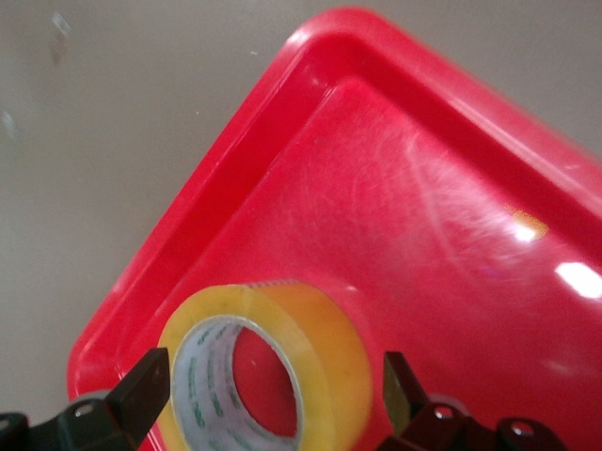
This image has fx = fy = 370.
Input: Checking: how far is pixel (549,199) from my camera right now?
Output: Approx. 14.8 cm
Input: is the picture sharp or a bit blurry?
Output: it's a bit blurry and soft overall.
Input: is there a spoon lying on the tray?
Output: no, there's no spoon
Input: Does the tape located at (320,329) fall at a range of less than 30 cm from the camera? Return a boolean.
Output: True
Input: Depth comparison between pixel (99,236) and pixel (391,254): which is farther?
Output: Pixel (99,236)
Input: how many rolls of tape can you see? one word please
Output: one
